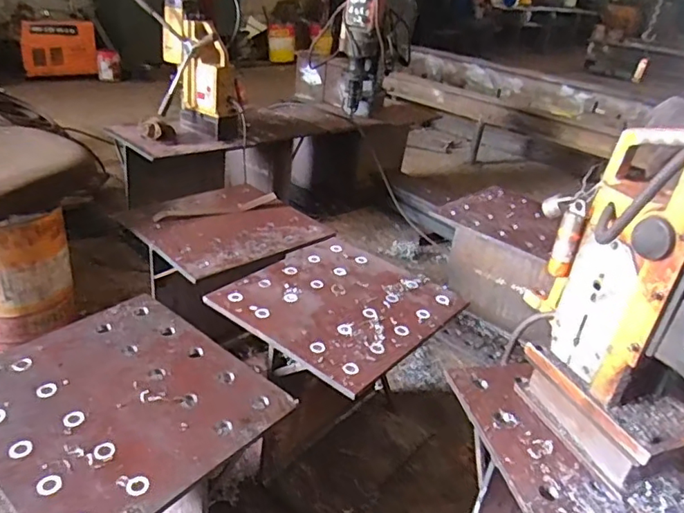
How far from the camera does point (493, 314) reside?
182.6cm

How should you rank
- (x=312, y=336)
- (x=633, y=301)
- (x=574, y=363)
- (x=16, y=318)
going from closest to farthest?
(x=633, y=301) → (x=574, y=363) → (x=312, y=336) → (x=16, y=318)

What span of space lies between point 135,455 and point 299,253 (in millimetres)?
644

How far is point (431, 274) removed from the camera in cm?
210.4

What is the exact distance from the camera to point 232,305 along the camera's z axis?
1061 mm

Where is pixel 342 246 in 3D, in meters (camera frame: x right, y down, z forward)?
(0.001, -0.025, 1.346)

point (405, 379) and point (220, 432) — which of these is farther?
point (405, 379)

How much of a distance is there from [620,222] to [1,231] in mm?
1292

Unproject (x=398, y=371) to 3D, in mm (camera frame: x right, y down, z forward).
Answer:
(160, 327, 1558)

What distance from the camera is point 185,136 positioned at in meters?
1.989

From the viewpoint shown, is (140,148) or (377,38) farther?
(377,38)

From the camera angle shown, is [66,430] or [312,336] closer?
[66,430]

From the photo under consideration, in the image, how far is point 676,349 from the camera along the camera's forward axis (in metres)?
0.688

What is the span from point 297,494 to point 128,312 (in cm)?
50.3

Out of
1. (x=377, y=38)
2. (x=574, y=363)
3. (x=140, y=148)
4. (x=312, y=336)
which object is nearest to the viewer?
(x=574, y=363)

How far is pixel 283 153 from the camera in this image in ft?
7.166

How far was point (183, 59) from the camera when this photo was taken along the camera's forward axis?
201.3cm

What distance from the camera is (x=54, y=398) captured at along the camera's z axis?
803mm

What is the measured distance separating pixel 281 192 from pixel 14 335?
116.1cm

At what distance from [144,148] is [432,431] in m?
1.295

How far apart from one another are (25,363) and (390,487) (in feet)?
2.511

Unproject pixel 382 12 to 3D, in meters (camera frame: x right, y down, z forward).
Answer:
(0.183, -1.104, 2.476)

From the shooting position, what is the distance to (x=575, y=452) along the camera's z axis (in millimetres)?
812
